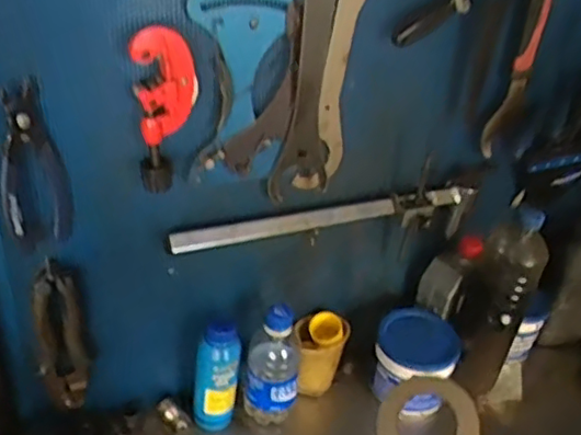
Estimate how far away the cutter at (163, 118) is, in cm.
61.5
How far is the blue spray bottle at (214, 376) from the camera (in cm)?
79.2
